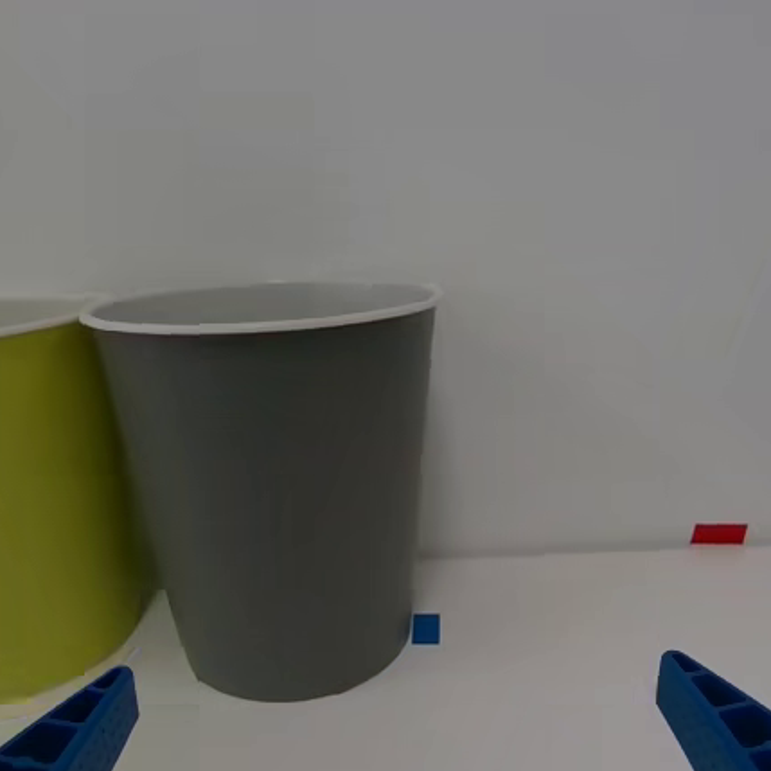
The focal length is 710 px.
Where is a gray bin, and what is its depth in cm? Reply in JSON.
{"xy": [293, 491], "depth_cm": 36.9}
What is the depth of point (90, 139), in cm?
47.8
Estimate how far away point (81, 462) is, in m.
0.424
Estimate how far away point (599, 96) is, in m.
0.459
